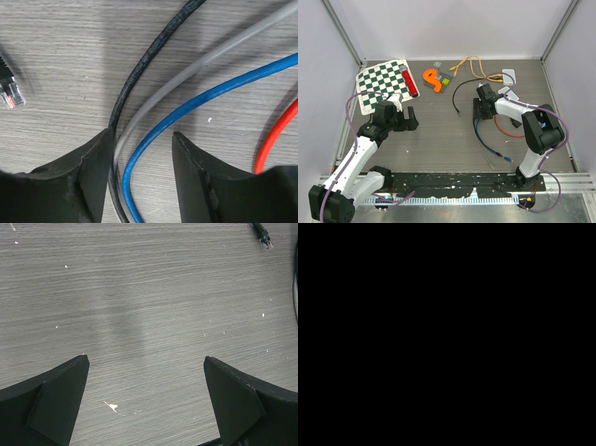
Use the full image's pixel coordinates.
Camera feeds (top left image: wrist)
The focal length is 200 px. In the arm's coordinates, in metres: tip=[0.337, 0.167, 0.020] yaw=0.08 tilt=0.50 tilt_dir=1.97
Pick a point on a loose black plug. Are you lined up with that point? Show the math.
Loose black plug: pixel (5, 88)
Where the gripper would land: (143, 129)
Error right in the picture ≈ -0.095 m
Error up in the picture ≈ 0.035 m
Picture right, in the arm's axes = (cos(yaw), sin(yaw)) = (cos(0.08), sin(0.08)) = (0.997, 0.080)
Picture up, in the arm's axes = (-sin(yaw), cos(yaw)) = (-0.080, 0.997)
Move = error right · picture right + error up · picture up = -0.095 · (0.997, 0.080) + 0.035 · (-0.080, 0.997) = (-0.098, 0.027) m
Target = tip + move = (0.337, 0.167) + (-0.098, 0.027) = (0.239, 0.194) m
Distance to move = √((-0.098)² + 0.027²) = 0.102 m
Lined up (within 0.02 m)? 0.102 ≥ 0.02, so no
